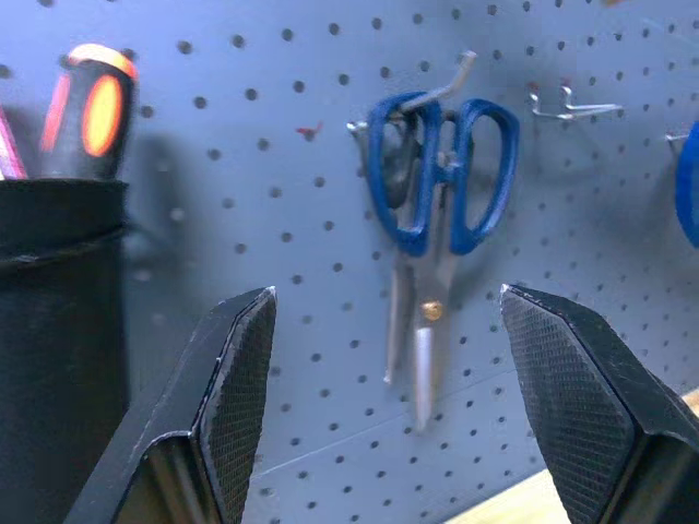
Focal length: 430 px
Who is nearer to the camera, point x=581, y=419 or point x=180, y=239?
Point x=581, y=419.
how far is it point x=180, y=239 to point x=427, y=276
13.6 centimetres.
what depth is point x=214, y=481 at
6.4 centimetres.
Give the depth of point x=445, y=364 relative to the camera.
27.7 centimetres.
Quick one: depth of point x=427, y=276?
25.4 centimetres.
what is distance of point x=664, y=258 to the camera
33.8 centimetres.
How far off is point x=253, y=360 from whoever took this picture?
8.5 centimetres.
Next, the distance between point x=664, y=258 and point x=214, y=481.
38.6 centimetres.
